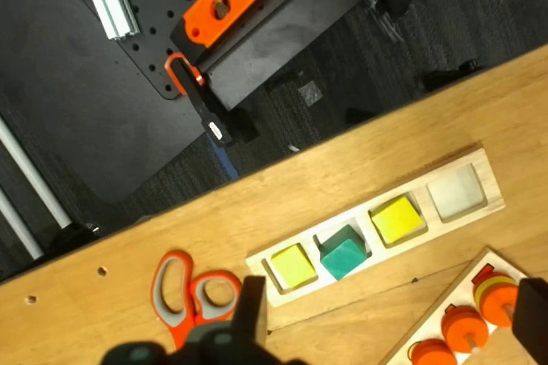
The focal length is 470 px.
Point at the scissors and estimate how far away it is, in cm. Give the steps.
Pixel: (200, 313)
Opposite edges: (169, 252), (212, 321)
Apparent size = √((212 − 169)² + (321 − 252)²) = 81 px
Physical size ≈ 7.5 cm
Depth = focal length × physical size / apparent size = 470 × 7.5 / 81 = 43.5 cm
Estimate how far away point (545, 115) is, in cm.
36.2
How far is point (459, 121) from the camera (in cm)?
36.7
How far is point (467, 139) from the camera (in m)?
0.371
